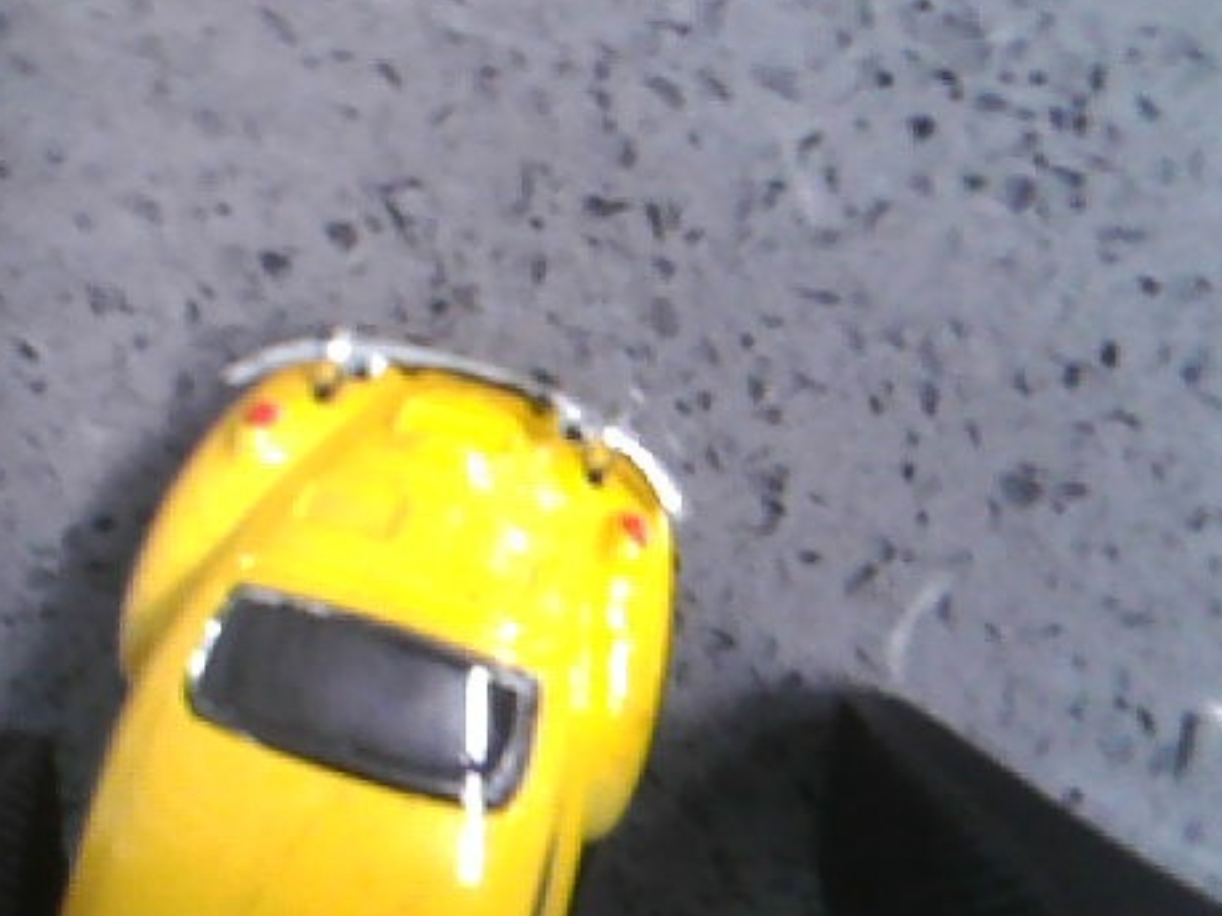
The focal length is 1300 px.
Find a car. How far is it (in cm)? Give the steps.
Position in the image: (400, 603)
Edges: (114, 727), (609, 832)
Apparent span = √((609 − 114)² + (832 − 727)²) = 506 px
Real span ≈ 4.2 cm
Distance from the camera = focal length × real span ÷ apparent span = 1300 × 4.2 ÷ 506 = 10.8 cm
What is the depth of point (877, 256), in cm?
11.8
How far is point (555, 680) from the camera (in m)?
0.101
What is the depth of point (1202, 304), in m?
0.115
